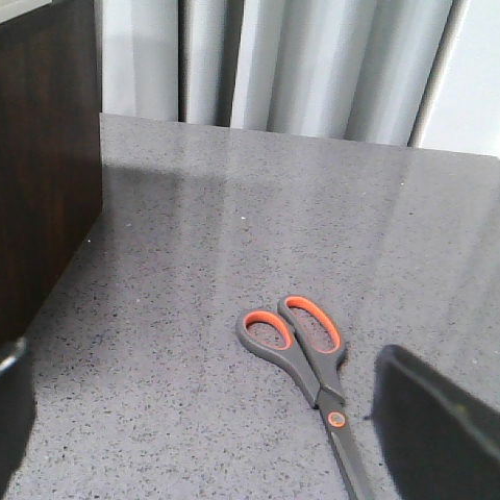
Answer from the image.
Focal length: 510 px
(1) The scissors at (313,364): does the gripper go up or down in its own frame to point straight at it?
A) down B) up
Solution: A
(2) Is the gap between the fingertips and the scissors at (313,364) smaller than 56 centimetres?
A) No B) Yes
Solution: B
